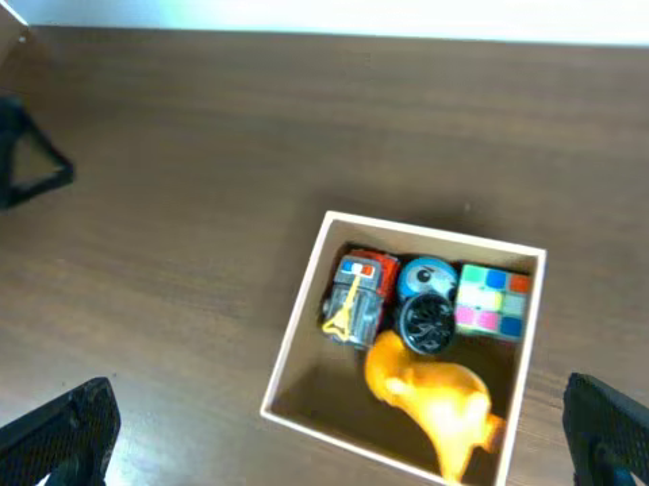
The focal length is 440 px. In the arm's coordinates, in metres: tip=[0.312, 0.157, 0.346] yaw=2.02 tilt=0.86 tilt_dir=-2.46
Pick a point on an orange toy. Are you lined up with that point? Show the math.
Orange toy: at (433, 389)
Spot straight below the gripper: (418, 419)
Error right in the picture ≈ 0.014 m
Error up in the picture ≈ 0.021 m
Picture right, in the arm's axes = (cos(yaw), sin(yaw)) = (cos(2.02), sin(2.02)) = (-0.434, 0.901)
Picture up, in the arm's axes = (-sin(yaw), cos(yaw)) = (-0.901, -0.434)
Move = error right × picture right + error up × picture up = 0.014 × (-0.434, 0.901) + 0.021 × (-0.901, -0.434) = (-0.025, 0.003) m
Target = tip + move = (0.312, 0.157) + (-0.025, 0.003) = (0.287, 0.160) m
Distance to move = √((-0.025)² + 0.003²) = 0.025 m
Lined up (within 0.02 m)? 0.025 ≥ 0.02, so no
